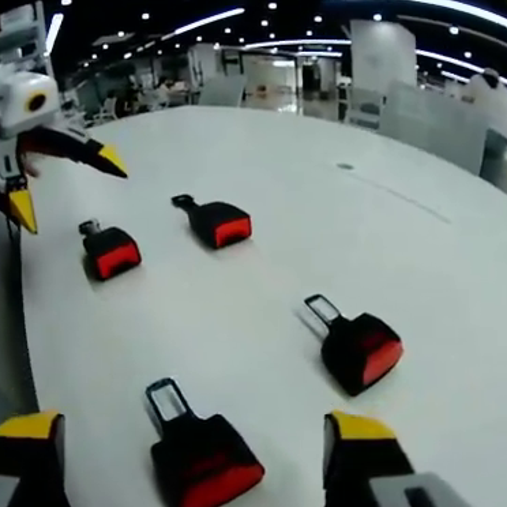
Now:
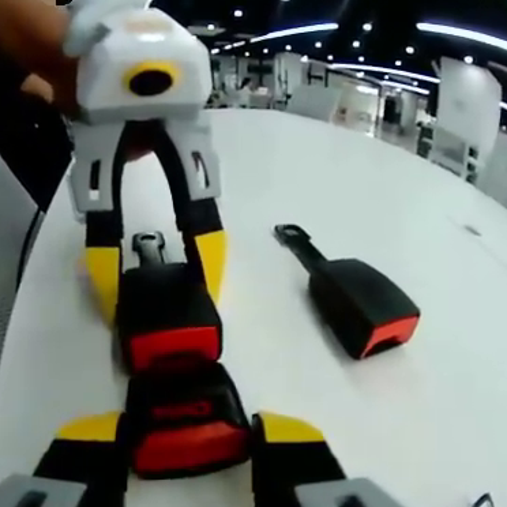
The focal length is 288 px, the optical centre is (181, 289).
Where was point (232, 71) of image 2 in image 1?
[147, 71]
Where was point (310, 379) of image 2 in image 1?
[188, 262]
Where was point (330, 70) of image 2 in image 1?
[243, 52]
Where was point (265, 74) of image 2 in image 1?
[180, 68]
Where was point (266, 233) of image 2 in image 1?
[167, 203]
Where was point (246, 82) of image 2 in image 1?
[162, 80]
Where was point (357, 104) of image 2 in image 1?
[275, 79]
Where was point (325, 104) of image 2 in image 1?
[232, 90]
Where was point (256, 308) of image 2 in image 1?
[158, 240]
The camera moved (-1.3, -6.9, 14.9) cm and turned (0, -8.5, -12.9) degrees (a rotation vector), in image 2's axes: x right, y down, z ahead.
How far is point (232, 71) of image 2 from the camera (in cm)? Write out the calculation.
In image 1: (147, 71)
Lens distortion: too large to triangulate
Estimated depth ≈ 480.4 cm
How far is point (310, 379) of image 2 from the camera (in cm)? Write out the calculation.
In image 1: (188, 262)
Lens distortion: too large to triangulate
Estimated depth ≈ 14.0 cm
